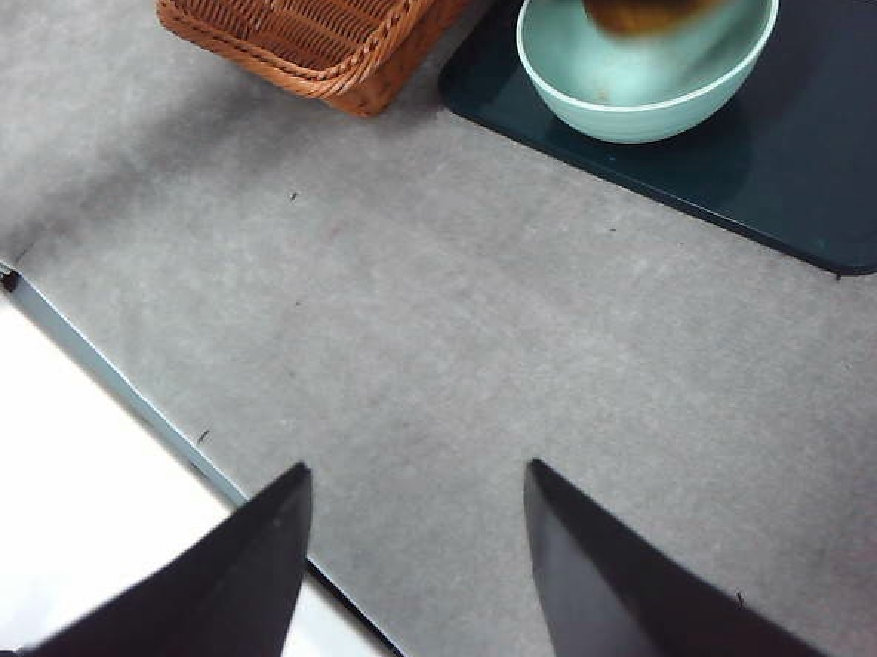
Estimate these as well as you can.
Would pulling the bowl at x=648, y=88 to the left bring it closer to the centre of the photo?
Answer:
yes
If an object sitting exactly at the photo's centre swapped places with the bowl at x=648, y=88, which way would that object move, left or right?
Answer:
right
